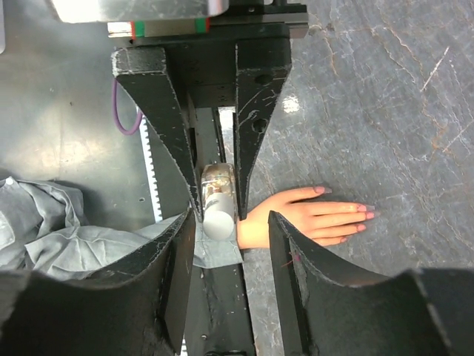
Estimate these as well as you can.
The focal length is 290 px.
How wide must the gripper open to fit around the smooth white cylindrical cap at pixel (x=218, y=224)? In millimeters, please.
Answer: Roughly 14 millimeters.
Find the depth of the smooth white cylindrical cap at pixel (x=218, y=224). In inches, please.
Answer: Approximately 5.6 inches.
